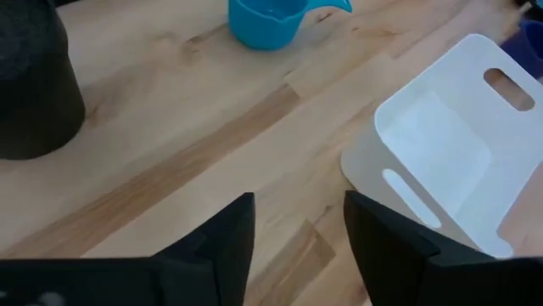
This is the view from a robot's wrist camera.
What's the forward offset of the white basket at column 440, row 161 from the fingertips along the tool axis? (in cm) 20.4 cm
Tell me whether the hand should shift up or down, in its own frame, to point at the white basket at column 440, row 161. down
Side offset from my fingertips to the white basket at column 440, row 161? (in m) 0.185 m to the right
